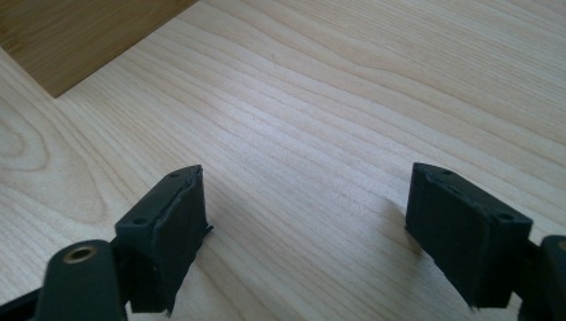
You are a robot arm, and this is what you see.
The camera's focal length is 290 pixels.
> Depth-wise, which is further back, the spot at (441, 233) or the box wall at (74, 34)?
Farther: the box wall at (74, 34)
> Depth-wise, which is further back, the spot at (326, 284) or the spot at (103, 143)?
Farther: the spot at (103, 143)
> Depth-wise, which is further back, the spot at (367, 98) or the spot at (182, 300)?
Farther: the spot at (367, 98)
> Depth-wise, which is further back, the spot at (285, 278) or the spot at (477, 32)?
Farther: the spot at (477, 32)
